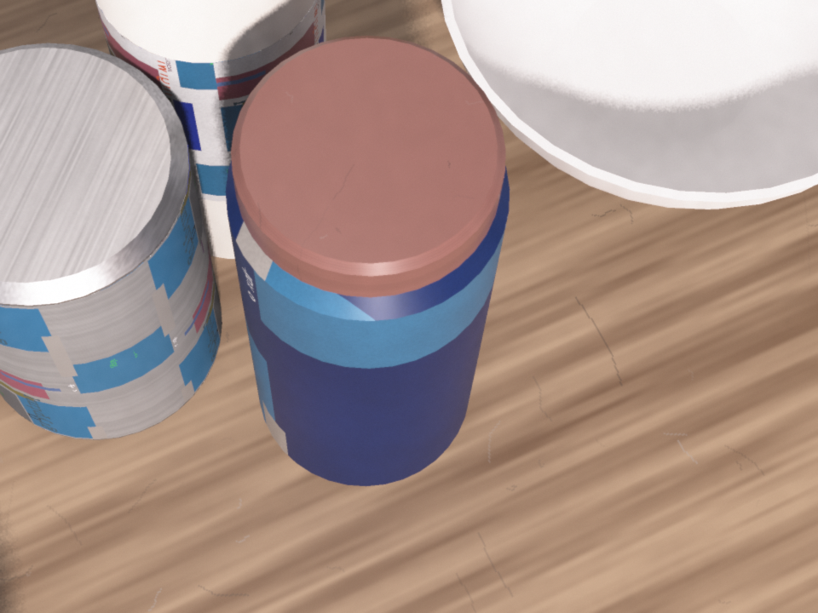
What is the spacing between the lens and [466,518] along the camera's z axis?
444 mm

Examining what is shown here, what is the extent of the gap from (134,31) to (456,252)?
0.359ft

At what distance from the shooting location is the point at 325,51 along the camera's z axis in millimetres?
329

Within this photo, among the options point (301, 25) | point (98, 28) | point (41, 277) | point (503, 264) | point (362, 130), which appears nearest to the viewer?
point (362, 130)

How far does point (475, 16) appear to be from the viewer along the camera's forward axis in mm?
482

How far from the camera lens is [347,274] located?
309mm

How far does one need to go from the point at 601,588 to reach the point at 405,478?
0.219 ft

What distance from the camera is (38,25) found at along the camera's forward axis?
50.9 centimetres

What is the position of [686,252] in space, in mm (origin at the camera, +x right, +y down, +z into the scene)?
(91, -18, 483)

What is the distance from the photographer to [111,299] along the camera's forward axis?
0.362 meters

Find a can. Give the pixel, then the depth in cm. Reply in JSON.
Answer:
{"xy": [98, 247], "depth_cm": 35.5}

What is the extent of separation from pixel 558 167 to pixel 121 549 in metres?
0.174

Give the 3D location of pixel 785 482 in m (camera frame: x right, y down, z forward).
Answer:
(0.115, 0.054, 0.452)

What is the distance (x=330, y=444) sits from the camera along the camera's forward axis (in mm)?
409

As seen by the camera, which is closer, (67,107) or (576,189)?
(67,107)

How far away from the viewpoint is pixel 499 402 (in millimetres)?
460

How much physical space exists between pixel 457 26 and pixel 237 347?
0.121 m

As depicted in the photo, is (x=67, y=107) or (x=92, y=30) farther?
(x=92, y=30)
